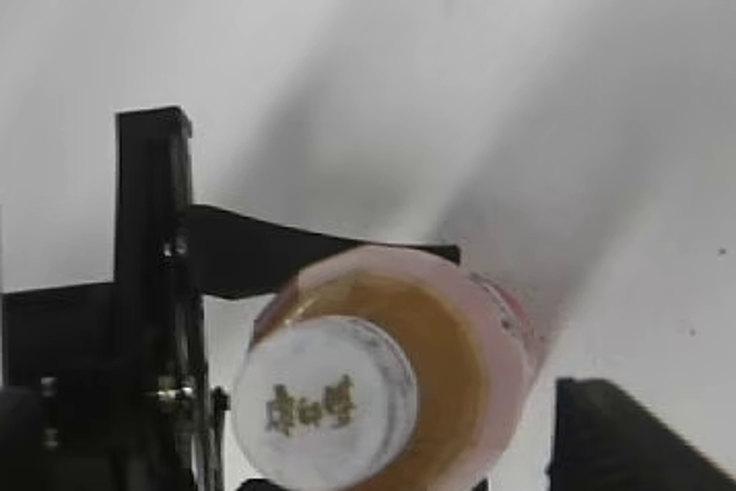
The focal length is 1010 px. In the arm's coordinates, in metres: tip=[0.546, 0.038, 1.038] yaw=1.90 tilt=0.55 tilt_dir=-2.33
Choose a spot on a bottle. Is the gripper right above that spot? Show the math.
Bottle: at (390, 370)
Going straight down, the gripper lands at: (369, 420)
Offset right in the picture ≈ 0.003 m
Offset up in the picture ≈ 0.008 m
Picture right, in the arm's axes = (cos(yaw), sin(yaw)) = (cos(1.90), sin(1.90)) = (-0.323, 0.946)
Picture up, in the arm's axes = (-sin(yaw), cos(yaw)) = (-0.946, -0.323)
Move = offset right · picture right + offset up · picture up = 0.003 · (-0.323, 0.946) + 0.008 · (-0.946, -0.323) = (-0.009, 0.000) m
Goal = tip + move = (0.546, 0.038) + (-0.009, 0.000) = (0.537, 0.038) m
Distance to move = √((-0.009)² + 0.000²) = 0.009 m
Lined up (within 0.02 m)? 0.009 < 0.02, so yes
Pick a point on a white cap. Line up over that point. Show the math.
White cap: at (326, 401)
Going straight down, the gripper lands at: (369, 420)
Offset right in the picture ≈ -0.008 m
Offset up in the picture ≈ 0.003 m
Picture right, in the arm's axes = (cos(yaw), sin(yaw)) = (cos(1.90), sin(1.90)) = (-0.323, 0.946)
Picture up, in the arm's axes = (-sin(yaw), cos(yaw)) = (-0.946, -0.323)
Move = offset right · picture right + offset up · picture up = -0.008 · (-0.323, 0.946) + 0.003 · (-0.946, -0.323) = (0.000, -0.009) m
Goal = tip + move = (0.546, 0.038) + (0.000, -0.009) = (0.546, 0.029) m
Distance to move = √(0.000² + (-0.009)²) = 0.009 m
Lined up before moving (within 0.02 m)? 0.009 < 0.02, so yes
